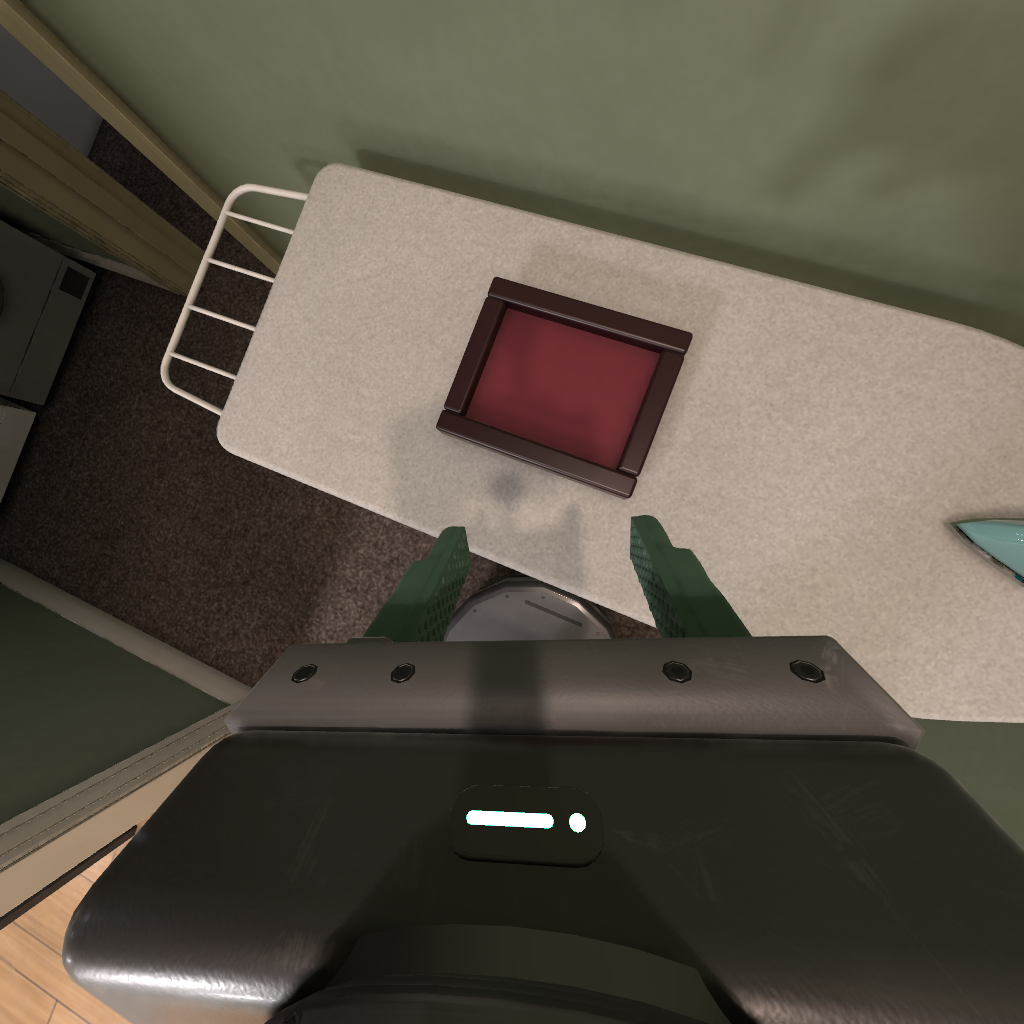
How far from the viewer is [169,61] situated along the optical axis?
44.9 cm

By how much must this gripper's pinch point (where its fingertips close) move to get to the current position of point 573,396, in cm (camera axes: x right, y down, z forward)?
(4.5, -12.7, 20.1)

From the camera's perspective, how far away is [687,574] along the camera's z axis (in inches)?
4.36

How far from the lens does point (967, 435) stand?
0.339 meters

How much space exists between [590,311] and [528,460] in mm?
155

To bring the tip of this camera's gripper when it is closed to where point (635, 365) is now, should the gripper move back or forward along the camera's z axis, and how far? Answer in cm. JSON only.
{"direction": "forward", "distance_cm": 19.5}

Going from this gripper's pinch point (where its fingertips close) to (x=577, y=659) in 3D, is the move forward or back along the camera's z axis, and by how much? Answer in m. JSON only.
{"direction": "back", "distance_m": 0.093}

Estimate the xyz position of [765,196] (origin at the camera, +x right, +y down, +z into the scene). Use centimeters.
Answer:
(23.9, -29.7, 34.5)

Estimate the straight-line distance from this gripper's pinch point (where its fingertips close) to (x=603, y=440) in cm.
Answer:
22.4

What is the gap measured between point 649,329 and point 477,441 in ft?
0.634

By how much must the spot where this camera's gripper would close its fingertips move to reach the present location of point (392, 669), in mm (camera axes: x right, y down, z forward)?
(-39, 18, -91)

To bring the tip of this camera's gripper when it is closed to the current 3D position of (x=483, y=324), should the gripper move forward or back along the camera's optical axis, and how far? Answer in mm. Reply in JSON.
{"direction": "forward", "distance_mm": 204}

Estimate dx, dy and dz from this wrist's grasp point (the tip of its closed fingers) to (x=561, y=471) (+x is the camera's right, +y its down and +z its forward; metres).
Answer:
(0.031, -0.051, 0.186)

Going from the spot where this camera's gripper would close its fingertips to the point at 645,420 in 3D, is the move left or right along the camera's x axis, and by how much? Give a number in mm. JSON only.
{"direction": "right", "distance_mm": 108}

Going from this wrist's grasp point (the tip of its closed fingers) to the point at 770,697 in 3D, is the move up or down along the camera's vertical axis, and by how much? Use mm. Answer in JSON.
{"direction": "down", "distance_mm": 16}

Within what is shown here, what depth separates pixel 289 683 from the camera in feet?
0.235

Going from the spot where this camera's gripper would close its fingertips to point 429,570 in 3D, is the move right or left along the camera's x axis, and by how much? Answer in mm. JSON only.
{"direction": "left", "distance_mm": 45}

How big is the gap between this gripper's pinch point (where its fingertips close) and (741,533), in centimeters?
28.7

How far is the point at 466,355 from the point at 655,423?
19.5cm

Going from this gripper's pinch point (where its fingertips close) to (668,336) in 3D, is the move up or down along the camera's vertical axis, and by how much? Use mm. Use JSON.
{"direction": "up", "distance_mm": 176}
